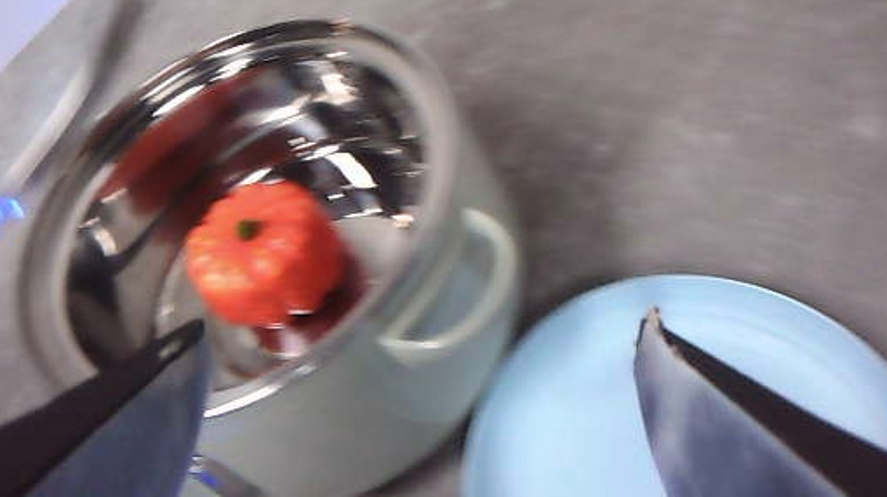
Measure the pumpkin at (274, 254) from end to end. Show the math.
Real span ≈ 7.6 cm
Edge pixels: (207, 308), (326, 214)
Apparent span = sqrt((326 - 207)^2 + (308 - 214)^2) = 152 px
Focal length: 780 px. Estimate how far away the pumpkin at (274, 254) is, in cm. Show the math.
Depth = focal length * real span / apparent span = 780 * 7.6 / 152 = 39.0 cm
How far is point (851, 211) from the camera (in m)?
0.408
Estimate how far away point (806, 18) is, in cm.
48.9
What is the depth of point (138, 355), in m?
0.111
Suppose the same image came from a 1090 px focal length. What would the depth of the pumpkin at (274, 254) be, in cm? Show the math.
Depth = focal length * real span / apparent span = 1090 * 7.6 / 152 = 54.5 cm
